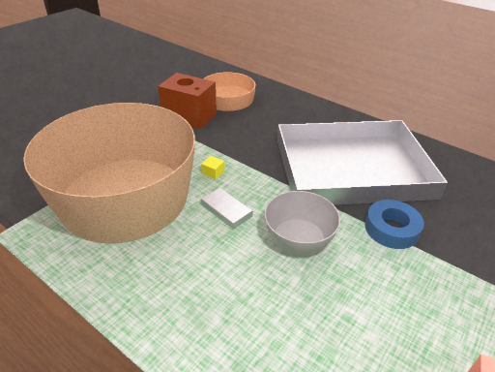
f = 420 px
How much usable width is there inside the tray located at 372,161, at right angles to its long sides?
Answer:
About 14.5 cm.
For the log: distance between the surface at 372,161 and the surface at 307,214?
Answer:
About 16.1 cm.
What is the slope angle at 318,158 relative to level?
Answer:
About 0°.
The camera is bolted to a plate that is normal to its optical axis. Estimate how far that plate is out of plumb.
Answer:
About 40°.
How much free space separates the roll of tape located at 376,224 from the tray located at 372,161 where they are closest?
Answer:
About 1.5 cm.
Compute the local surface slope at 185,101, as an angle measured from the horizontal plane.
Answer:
About 90°.
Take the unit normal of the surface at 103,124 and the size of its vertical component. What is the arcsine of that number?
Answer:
About 9°.
